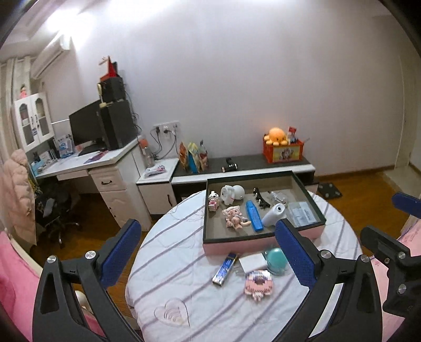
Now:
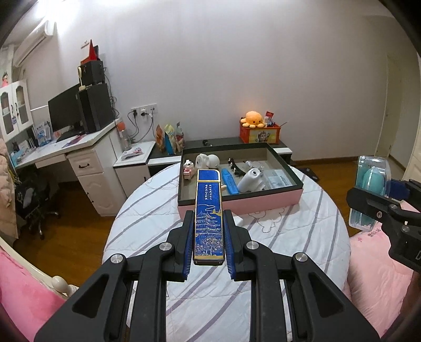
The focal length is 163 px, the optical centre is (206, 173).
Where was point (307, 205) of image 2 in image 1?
[328, 238]
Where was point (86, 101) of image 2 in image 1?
[107, 118]
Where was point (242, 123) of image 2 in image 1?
[265, 140]
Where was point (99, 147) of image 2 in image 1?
[122, 164]
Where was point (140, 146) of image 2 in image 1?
[163, 163]
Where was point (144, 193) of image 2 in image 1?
[169, 224]
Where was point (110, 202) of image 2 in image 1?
[133, 218]
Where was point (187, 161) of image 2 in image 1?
[212, 192]
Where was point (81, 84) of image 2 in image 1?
[102, 101]
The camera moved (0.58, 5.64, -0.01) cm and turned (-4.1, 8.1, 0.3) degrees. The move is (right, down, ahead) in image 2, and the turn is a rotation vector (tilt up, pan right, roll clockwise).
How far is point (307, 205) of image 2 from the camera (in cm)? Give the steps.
Same point in image 1: (328, 238)
Lens distortion: too large to triangulate
Estimated depth ≈ 33.6 cm
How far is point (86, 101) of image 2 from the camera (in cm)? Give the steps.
Same point in image 1: (107, 118)
Lens distortion: too large to triangulate
Estimated depth ≈ 87.7 cm
